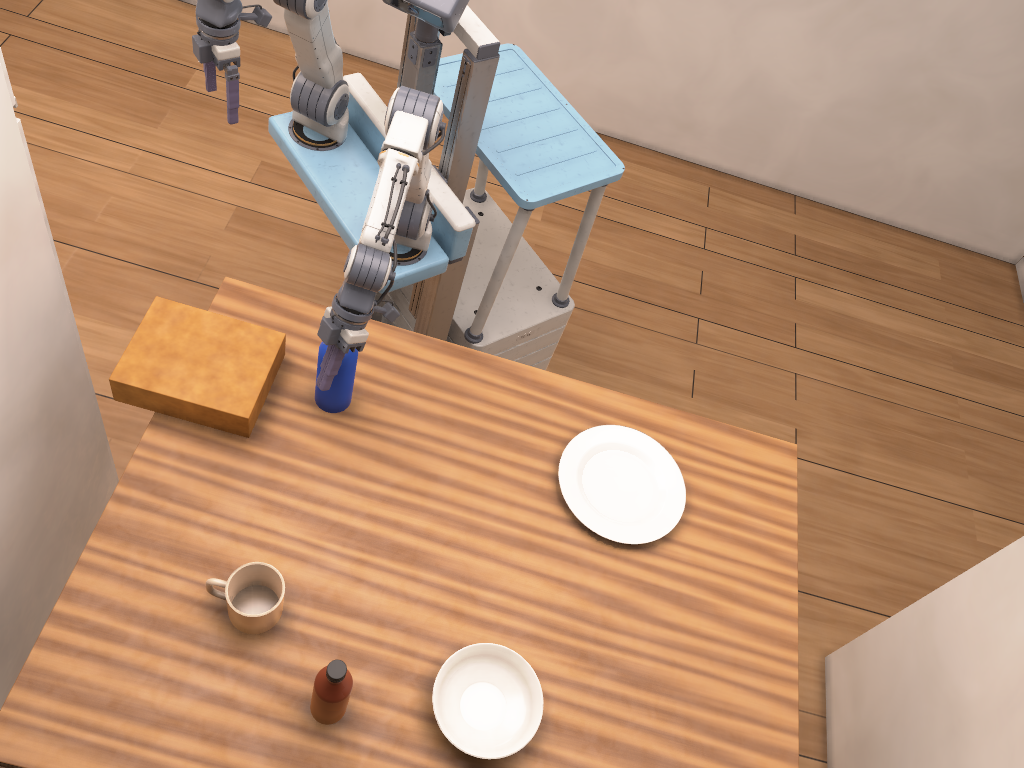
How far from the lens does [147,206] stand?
10.537ft

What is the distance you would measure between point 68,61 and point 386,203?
2751mm

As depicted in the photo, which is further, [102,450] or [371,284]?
[102,450]

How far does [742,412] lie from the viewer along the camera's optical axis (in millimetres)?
3304

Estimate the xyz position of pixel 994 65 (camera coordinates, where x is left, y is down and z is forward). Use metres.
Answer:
(-1.844, -1.217, 3.437)

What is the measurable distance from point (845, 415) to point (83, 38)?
3.350m

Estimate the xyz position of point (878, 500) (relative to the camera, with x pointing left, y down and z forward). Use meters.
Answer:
(-1.312, 0.417, 3.219)

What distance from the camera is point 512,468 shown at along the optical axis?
1.734m

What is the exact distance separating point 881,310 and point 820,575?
134.5cm

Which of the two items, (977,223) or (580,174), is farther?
(977,223)

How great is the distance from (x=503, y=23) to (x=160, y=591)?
2.915 metres

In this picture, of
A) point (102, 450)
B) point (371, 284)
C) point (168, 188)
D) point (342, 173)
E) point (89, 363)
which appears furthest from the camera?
point (168, 188)

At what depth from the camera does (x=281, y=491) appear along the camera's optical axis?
160.0 centimetres

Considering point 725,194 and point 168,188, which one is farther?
point 725,194

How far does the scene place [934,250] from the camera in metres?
4.092

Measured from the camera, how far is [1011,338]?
12.710 feet

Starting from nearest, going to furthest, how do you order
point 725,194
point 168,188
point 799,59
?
point 168,188 < point 799,59 < point 725,194

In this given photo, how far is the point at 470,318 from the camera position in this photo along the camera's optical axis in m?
2.461

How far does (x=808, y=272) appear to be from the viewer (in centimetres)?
381.5

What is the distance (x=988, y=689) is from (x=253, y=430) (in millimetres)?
1727

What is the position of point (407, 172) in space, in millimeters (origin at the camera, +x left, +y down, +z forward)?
(171, -346, 1470)

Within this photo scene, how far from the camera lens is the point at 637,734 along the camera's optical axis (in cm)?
150.2

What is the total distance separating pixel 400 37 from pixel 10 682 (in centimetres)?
285.8
